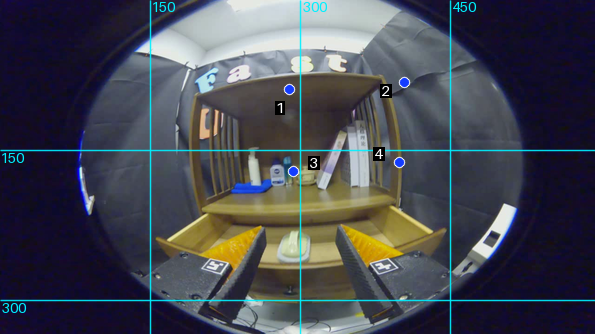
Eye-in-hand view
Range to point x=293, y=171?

around 66.6 cm

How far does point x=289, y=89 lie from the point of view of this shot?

around 38.6 cm

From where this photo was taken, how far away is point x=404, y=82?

around 63.0 cm

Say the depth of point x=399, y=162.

around 30.2 cm

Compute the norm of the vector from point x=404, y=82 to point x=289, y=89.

around 85.3 cm

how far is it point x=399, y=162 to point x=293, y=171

around 45.4 cm

